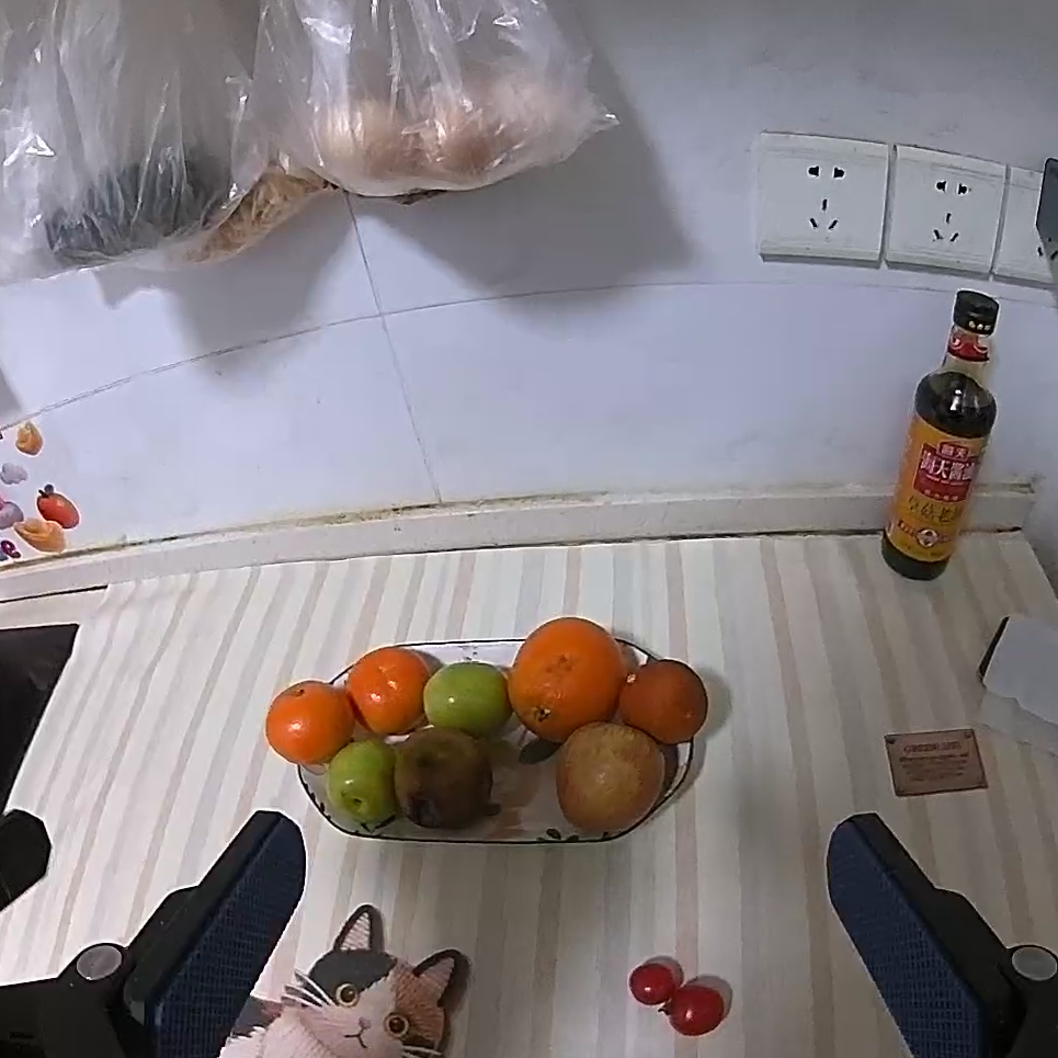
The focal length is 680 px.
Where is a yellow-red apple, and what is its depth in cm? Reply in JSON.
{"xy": [610, 774], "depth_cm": 37.2}
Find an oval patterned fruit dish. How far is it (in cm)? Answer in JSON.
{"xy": [530, 794], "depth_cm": 44.3}
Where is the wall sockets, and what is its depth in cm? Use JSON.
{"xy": [882, 204], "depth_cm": 34.2}
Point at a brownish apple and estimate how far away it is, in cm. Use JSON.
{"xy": [443, 776], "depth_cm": 39.2}
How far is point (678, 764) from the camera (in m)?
0.424
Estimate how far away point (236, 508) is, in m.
0.593
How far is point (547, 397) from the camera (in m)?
0.495
